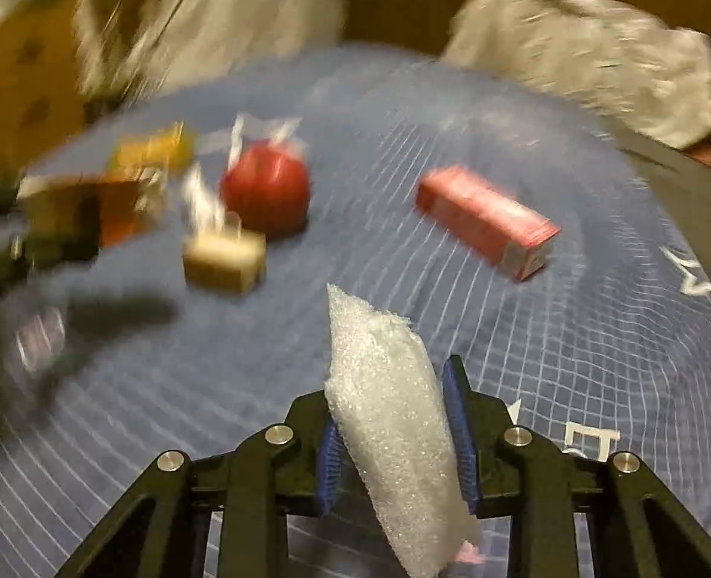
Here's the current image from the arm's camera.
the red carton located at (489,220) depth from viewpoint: 9.9 in
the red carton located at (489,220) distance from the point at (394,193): 3.9 in
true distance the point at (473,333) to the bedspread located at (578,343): 2.9 in
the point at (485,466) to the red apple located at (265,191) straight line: 9.0 in
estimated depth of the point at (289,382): 6.9 in
